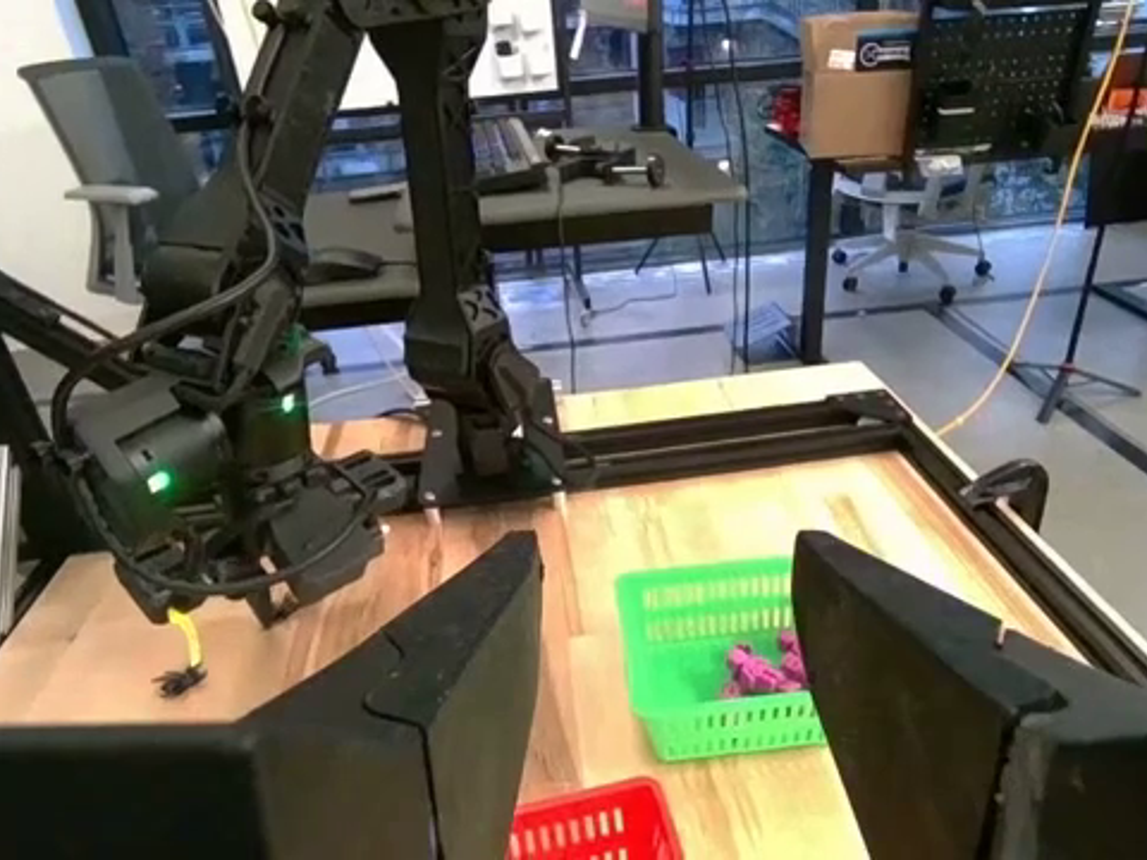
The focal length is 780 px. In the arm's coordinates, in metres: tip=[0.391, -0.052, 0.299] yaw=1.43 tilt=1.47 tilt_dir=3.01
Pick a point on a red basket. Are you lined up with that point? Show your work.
Red basket: pixel (603, 822)
Going straight down, the gripper lands: below the image
Gap right in the image ~ -0.027 m
Gap up in the image ~ 0.151 m
Image right, in the arm's axes = (cos(yaw), sin(yaw)) = (cos(1.43), sin(1.43)) = (0.140, 0.990)
Image up, in the arm's axes = (-sin(yaw), cos(yaw)) = (-0.990, 0.140)
Move = gap right * image right + gap up * image up = -0.027 * (0.140, 0.990) + 0.151 * (-0.990, 0.140) = (-0.153, -0.006) m
Target = tip + move = (0.391, -0.052) + (-0.153, -0.006) = (0.238, -0.058) m
Distance to move = sqrt((-0.153)**2 + (-0.006)**2) = 0.153 m
Lined up (within 0.02 m)? 0.153 >= 0.02, so no
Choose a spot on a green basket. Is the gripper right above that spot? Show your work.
Green basket: pixel (694, 610)
Going straight down, the gripper lands: below the image
Gap right in the image ~ 0.030 m
Gap up in the image ~ 0.304 m
Image right, in the arm's axes = (cos(yaw), sin(yaw)) = (cos(1.43), sin(1.43)) = (0.140, 0.990)
Image up, in the arm's axes = (-sin(yaw), cos(yaw)) = (-0.990, 0.140)
Move = gap right * image right + gap up * image up = 0.030 * (0.140, 0.990) + 0.304 * (-0.990, 0.140) = (-0.297, 0.072) m
Target = tip + move = (0.391, -0.052) + (-0.297, 0.072) = (0.094, 0.020) m
Distance to move = sqrt((-0.297)**2 + 0.072**2) = 0.306 m
Lined up (within 0.02 m)? 0.306 >= 0.02, so no
